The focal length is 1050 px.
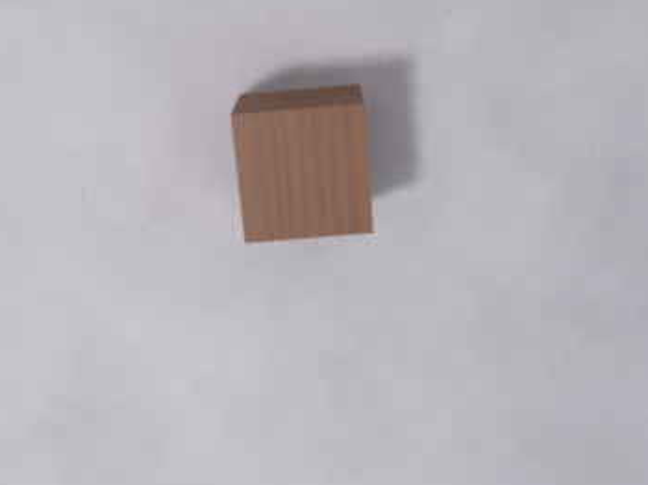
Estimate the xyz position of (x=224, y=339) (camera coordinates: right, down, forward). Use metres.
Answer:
(-0.044, 0.043, 0.460)

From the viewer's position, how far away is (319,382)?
467 mm

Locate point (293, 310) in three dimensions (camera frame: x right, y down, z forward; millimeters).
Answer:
(-13, 30, 457)

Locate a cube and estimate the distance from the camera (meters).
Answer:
[302, 163], 0.388 meters

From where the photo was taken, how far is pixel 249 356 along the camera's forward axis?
463mm

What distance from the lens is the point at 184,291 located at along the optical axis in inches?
17.87

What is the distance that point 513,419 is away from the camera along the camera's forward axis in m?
0.473

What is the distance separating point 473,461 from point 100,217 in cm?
20.0

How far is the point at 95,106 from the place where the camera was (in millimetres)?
431

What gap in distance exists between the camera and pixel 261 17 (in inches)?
16.58

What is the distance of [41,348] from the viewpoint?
18.15 inches

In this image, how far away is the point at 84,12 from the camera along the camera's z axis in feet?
1.378

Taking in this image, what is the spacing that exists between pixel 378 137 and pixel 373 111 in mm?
11
